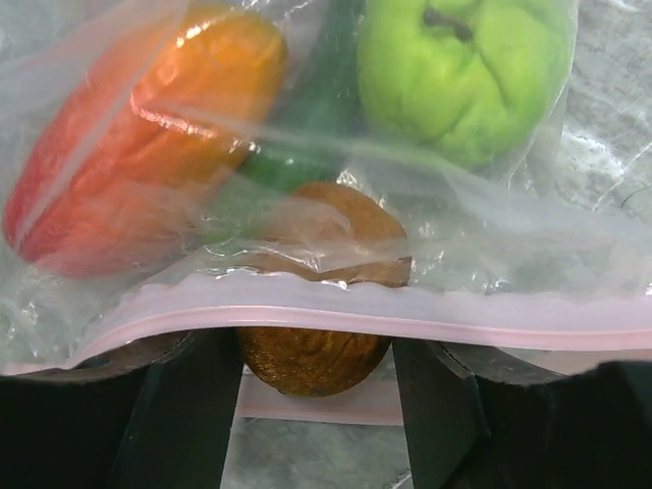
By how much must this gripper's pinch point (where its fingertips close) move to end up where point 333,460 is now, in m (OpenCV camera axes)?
(0.005, 0.064, 0.001)

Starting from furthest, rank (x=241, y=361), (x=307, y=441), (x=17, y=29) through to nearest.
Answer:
(x=17, y=29) → (x=307, y=441) → (x=241, y=361)

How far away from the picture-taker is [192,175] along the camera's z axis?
0.434ft

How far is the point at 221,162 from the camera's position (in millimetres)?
134

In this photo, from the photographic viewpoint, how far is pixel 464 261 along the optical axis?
0.158 m

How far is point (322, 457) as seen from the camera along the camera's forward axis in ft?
0.494

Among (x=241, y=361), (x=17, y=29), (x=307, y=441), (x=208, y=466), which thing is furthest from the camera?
(x=17, y=29)

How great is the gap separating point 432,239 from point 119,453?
0.125 m

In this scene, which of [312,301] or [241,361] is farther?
[241,361]

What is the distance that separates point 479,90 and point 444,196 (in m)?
0.042

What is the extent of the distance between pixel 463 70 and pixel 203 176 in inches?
3.70

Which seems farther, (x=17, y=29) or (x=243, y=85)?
(x=17, y=29)

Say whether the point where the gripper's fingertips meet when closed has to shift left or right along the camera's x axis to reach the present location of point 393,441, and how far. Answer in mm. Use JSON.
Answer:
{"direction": "right", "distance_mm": 28}

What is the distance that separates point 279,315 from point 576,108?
0.155 metres

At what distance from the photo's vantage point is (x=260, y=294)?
10.8cm

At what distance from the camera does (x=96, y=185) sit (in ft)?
0.415

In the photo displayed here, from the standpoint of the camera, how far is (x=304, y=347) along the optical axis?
0.114m

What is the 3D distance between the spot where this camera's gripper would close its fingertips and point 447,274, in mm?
51

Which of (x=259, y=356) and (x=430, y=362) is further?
(x=259, y=356)

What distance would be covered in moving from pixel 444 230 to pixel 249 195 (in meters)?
0.077

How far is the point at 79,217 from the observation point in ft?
0.423

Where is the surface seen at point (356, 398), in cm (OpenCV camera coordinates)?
(0.8, 6.0, 15.2)

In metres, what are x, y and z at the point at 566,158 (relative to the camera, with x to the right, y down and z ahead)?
(0.098, -0.035, 0.167)

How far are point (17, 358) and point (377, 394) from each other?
14.5cm

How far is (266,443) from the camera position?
152mm

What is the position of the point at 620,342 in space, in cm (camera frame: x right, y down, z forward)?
(10.8, 3.8, 14.8)

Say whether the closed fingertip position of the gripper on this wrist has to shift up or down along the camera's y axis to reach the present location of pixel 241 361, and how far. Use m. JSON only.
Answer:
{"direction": "down", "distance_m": 0.021}
